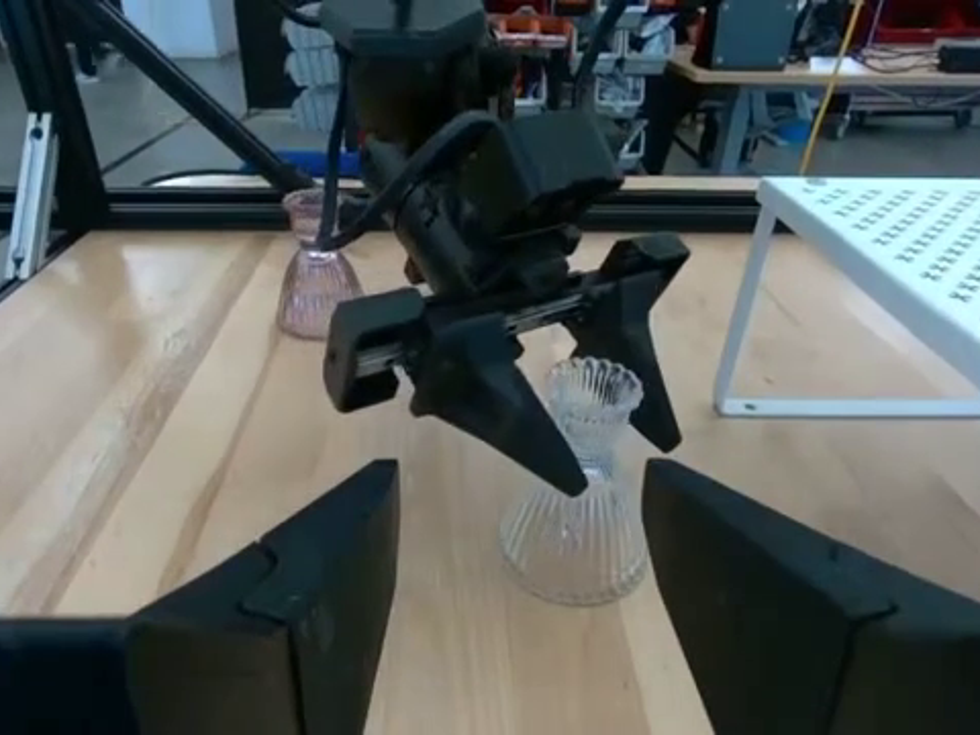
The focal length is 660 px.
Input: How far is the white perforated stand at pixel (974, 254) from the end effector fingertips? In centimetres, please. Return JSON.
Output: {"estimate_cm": 23.9}
